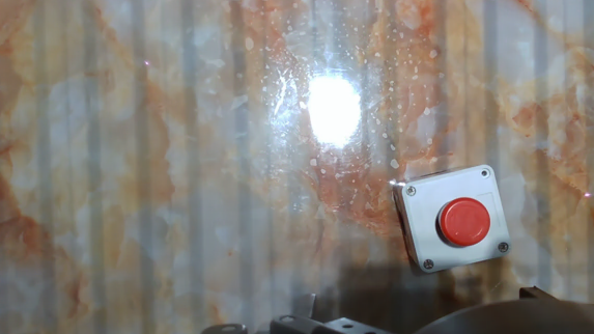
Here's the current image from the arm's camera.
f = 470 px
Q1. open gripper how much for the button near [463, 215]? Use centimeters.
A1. 3.5 centimeters.

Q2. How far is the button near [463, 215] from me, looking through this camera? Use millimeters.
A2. 336 millimeters.

